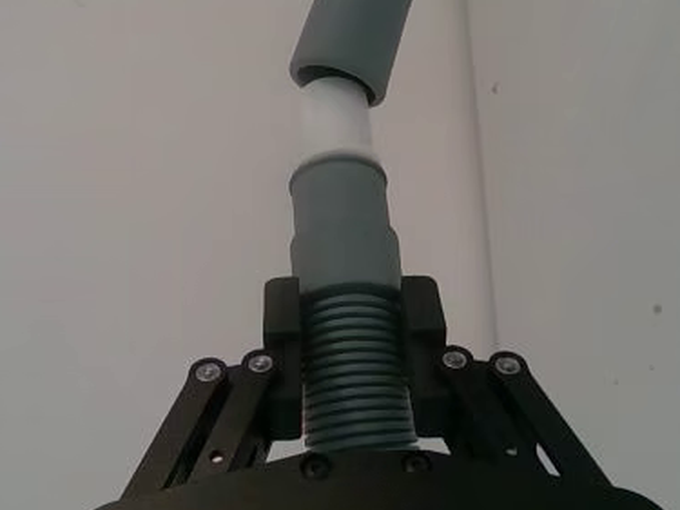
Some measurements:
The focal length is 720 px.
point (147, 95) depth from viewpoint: 52 centimetres
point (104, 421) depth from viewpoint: 47 centimetres
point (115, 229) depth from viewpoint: 50 centimetres
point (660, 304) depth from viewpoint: 36 centimetres
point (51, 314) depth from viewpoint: 47 centimetres
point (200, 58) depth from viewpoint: 54 centimetres
